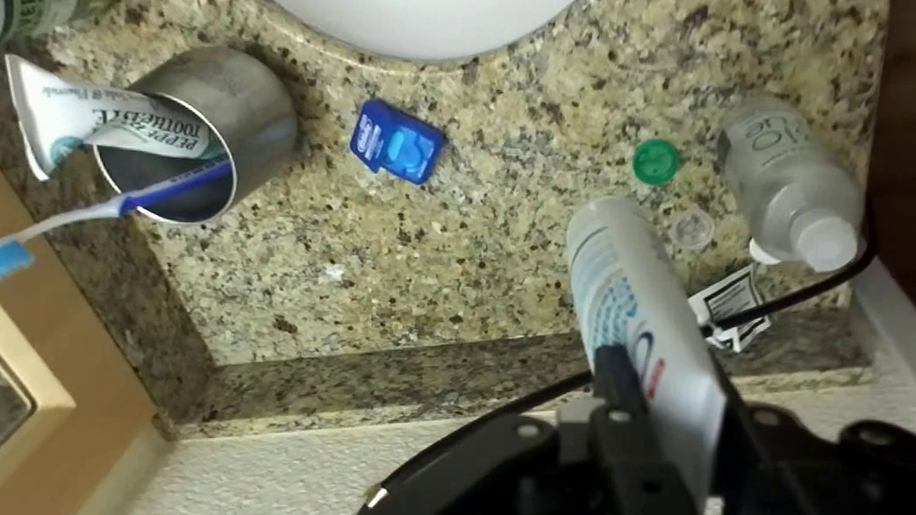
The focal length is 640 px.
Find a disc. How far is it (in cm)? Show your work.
Position in the image: (655, 162)
Edge pixels: (632, 162), (679, 162)
Size in the image = 679 − 632 = 47 px
Actual size ≈ 3.3 cm
Depth = focal length × actual size / size in the image = 640 × 3.3 / 47 = 44.9 cm
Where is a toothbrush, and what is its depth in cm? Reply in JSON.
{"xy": [141, 197], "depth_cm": 37.6}
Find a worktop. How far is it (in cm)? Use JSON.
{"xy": [475, 260], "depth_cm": 51.6}
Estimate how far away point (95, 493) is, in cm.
48.3
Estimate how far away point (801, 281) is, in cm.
49.5
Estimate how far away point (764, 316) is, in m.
0.443
